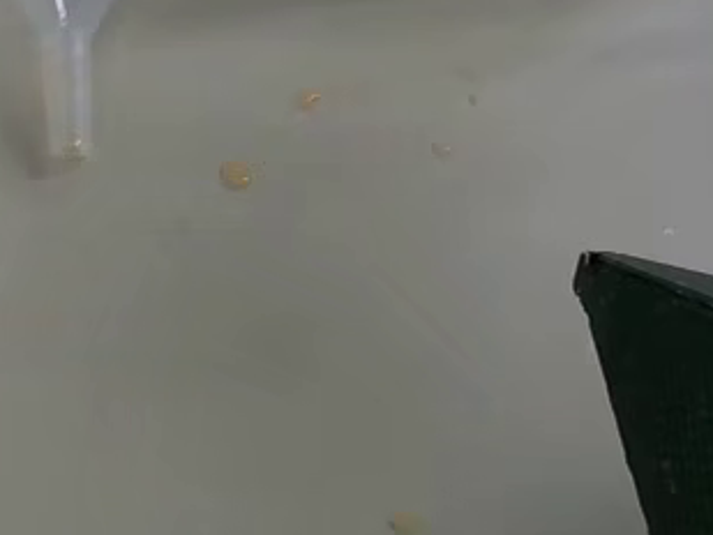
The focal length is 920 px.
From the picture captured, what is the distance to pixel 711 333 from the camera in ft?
0.271

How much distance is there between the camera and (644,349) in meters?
0.094

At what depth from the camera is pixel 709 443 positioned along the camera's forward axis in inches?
3.27

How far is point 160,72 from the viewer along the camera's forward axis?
222 millimetres

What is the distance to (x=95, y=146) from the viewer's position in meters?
0.204

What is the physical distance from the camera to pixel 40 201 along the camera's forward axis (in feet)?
0.628

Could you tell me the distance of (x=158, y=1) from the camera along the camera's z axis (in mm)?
237

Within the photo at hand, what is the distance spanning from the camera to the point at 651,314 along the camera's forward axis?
0.304ft
